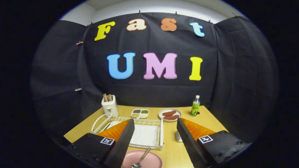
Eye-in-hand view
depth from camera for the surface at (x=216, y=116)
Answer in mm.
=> Around 777 mm
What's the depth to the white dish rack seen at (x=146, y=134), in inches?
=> Around 17.6 in
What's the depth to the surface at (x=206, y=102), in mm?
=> Around 922 mm
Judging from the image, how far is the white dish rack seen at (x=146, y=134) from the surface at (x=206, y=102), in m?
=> Around 0.911 m
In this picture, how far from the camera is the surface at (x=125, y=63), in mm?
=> Around 851 mm
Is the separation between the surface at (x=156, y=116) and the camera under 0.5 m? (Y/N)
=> N
